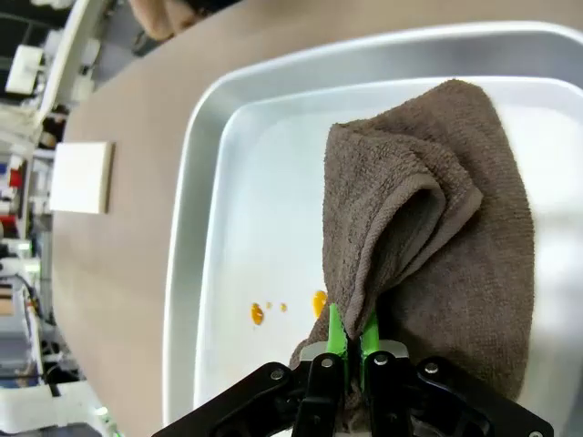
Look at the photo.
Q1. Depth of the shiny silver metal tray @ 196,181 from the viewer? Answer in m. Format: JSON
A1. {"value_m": 0.253}

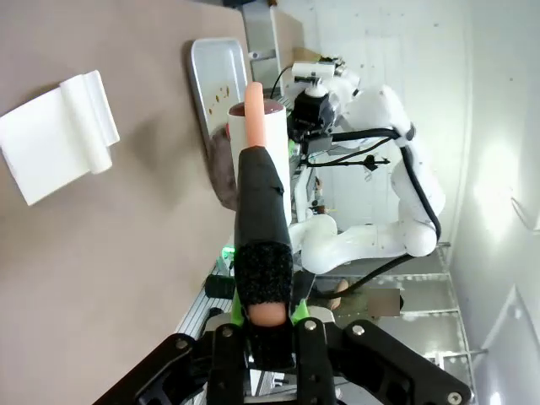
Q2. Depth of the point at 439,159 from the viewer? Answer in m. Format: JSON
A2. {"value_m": 3.563}

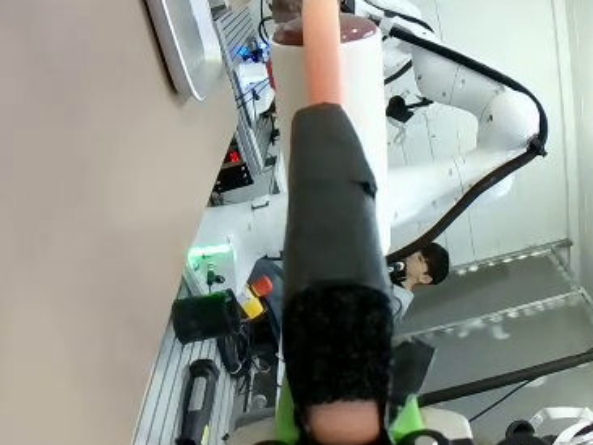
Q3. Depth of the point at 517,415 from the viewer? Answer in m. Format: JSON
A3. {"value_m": 3.154}

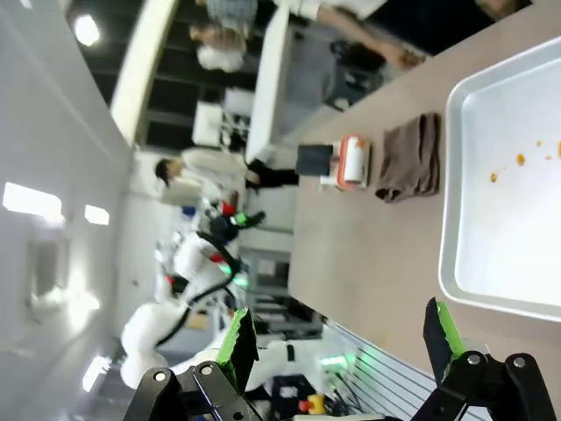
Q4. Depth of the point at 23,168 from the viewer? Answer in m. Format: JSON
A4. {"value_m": 1.924}

